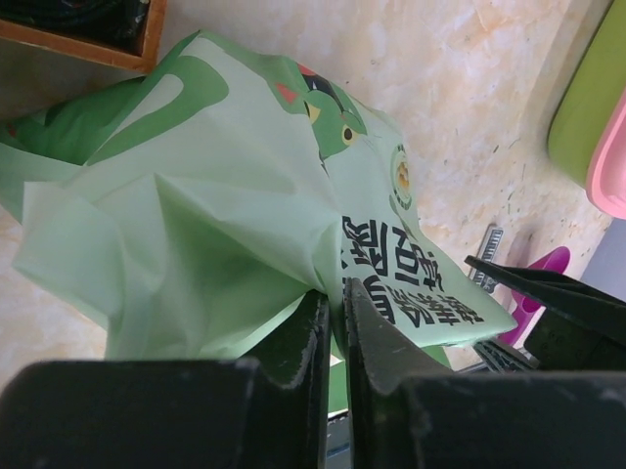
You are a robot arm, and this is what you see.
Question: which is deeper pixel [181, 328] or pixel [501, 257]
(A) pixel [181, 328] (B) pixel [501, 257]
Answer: (B)

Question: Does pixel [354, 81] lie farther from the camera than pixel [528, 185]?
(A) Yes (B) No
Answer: (B)

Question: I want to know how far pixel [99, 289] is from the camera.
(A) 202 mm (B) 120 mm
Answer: (B)

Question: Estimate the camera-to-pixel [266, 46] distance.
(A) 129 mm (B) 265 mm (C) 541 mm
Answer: (B)

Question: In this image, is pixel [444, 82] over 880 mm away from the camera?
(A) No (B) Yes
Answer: (A)

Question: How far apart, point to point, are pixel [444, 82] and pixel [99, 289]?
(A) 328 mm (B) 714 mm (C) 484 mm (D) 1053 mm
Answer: (A)

